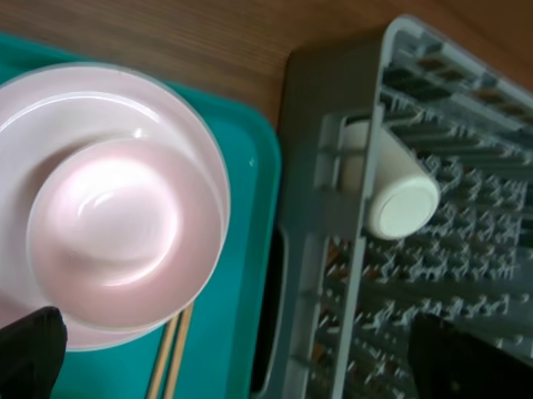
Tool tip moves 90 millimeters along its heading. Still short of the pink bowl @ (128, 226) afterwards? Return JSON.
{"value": true}
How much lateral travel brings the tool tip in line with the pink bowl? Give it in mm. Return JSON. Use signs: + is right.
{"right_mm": -79}
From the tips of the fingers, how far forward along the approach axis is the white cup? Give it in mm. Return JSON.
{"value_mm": 162}
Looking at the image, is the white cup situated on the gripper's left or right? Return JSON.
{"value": "right"}
